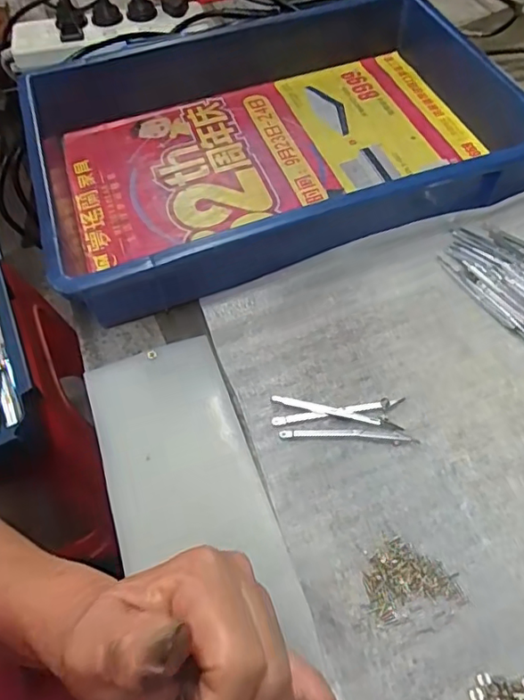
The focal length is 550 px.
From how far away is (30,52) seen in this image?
601 millimetres

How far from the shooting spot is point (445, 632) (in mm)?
325

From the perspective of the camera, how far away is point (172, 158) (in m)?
0.53

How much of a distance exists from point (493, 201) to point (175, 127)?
12.81 inches

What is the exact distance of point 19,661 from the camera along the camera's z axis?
0.903 feet

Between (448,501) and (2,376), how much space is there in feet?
1.36

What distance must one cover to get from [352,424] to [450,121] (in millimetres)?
354

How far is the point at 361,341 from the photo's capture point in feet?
1.38

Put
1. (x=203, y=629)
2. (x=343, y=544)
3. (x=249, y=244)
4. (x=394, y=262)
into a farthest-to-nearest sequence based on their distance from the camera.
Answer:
(x=394, y=262), (x=249, y=244), (x=343, y=544), (x=203, y=629)

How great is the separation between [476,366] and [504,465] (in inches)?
2.97

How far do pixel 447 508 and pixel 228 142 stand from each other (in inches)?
15.39

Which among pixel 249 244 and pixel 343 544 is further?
pixel 249 244

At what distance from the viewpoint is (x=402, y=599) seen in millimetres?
335

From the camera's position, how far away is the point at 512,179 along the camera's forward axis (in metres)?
0.44

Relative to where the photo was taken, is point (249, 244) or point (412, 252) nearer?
point (249, 244)

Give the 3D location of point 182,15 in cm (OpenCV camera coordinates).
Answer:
(-9.6, -40.1, 62.6)

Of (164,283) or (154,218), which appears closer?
(164,283)

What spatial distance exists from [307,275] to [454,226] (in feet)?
0.48

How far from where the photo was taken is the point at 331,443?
0.39 meters

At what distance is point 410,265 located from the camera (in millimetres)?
455

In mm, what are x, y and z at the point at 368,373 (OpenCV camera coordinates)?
(81, 17, 409)

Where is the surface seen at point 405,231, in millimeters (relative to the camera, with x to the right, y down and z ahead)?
(125, -104, 460)

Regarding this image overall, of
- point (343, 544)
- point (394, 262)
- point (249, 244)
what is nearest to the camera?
point (343, 544)
